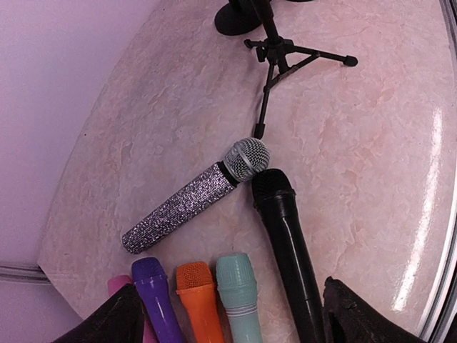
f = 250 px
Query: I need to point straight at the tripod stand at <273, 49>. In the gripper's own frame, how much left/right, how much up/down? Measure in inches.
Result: 2.2 right, 3.9 up
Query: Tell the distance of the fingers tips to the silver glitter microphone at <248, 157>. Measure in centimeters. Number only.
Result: 20.6
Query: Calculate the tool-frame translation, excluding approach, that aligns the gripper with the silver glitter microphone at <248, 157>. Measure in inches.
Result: 0.8 right, 1.0 down
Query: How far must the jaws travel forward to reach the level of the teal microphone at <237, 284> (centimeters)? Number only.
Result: 11.3
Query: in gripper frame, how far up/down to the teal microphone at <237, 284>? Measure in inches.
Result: 5.2 down
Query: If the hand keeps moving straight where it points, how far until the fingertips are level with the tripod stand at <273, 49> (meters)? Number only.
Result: 0.260
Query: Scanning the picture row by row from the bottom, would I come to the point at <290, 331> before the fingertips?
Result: yes
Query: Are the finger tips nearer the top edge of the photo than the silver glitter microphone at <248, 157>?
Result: no
